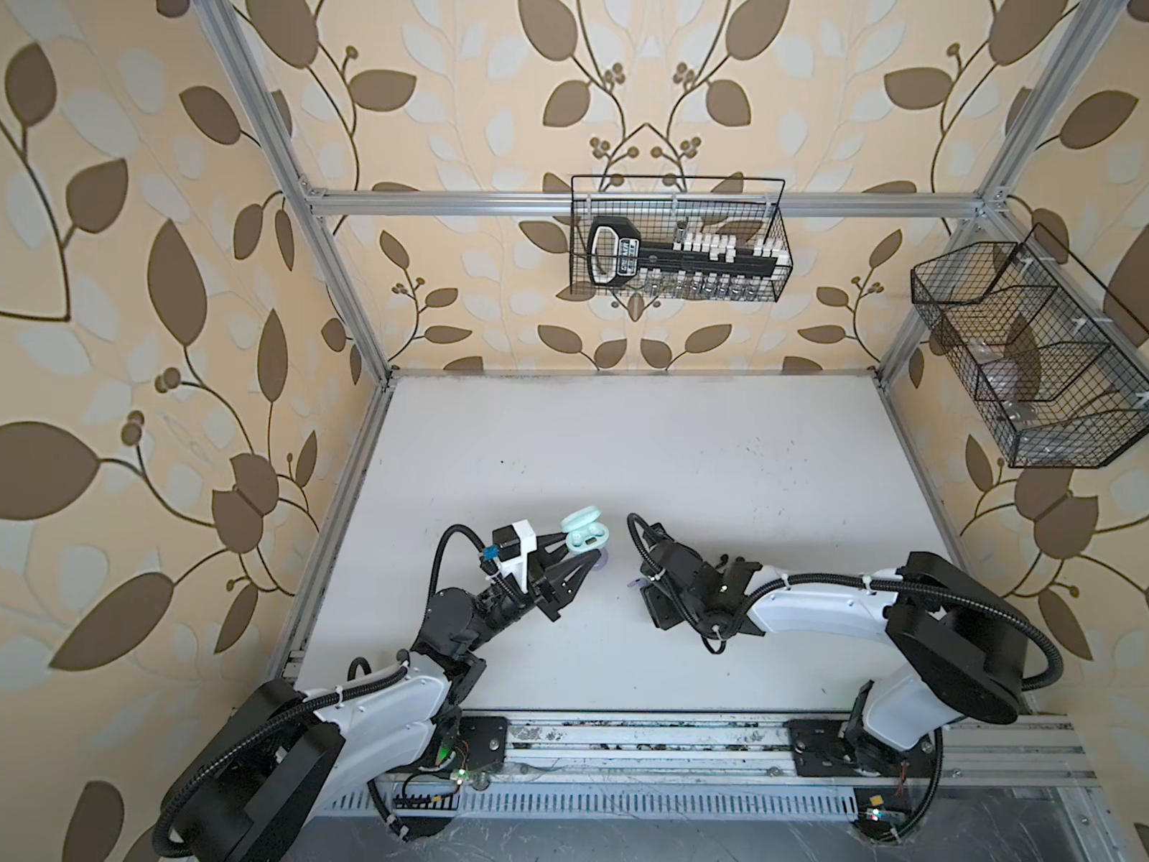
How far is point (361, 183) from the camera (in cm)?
92.8
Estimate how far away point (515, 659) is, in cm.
92.3
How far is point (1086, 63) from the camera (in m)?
0.755
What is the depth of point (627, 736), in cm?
76.0
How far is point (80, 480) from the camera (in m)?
0.562
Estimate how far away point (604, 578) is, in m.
0.918
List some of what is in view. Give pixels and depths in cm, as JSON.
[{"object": "aluminium base rail", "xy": [651, 767], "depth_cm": 74.2}, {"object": "black tool in basket", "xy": [617, 253], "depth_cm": 84.8}]
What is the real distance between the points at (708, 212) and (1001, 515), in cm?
73.2
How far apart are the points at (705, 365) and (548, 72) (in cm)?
67.6
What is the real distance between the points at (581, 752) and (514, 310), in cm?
82.3
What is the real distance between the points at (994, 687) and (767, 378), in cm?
85.3
